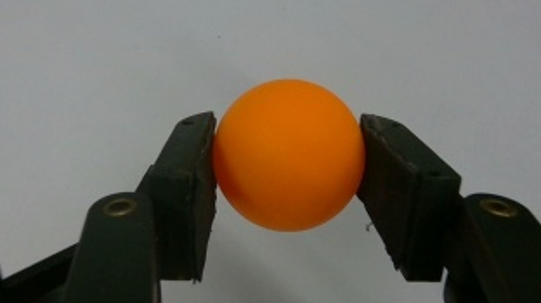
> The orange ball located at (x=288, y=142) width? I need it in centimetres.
Around 3.6 cm across.
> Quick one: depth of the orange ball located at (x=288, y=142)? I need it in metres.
Somewhere near 0.084 m.
